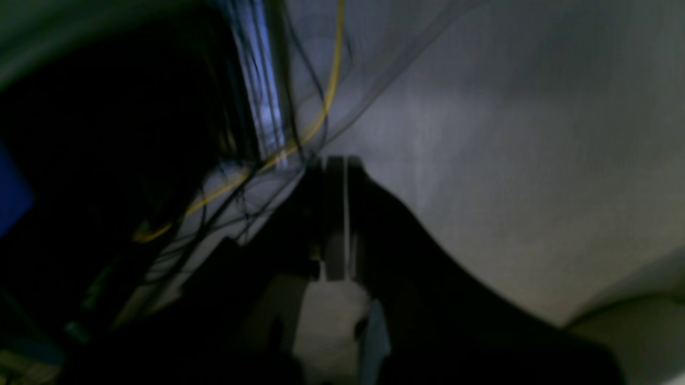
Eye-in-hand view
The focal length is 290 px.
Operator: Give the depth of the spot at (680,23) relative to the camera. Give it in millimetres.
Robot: About 161 mm.
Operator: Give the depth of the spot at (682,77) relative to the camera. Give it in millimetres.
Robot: About 174 mm.
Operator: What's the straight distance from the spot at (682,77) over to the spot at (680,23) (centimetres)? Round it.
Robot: About 3 cm.
